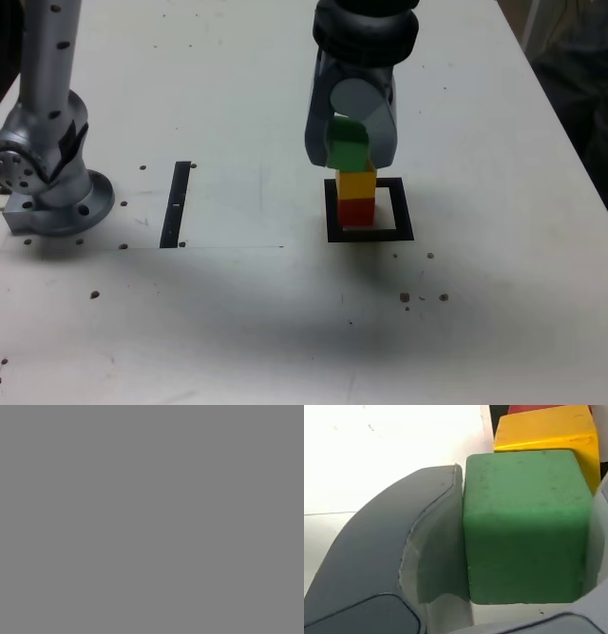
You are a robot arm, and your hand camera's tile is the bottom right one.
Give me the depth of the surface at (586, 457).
The depth is 5.7in.
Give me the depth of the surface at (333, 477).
The depth is 10.7in.
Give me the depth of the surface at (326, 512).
The depth is 11.4in.
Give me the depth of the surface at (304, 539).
The depth is 12.1in.
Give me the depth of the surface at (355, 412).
The depth is 9.5in.
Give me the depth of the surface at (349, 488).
The depth is 10.8in.
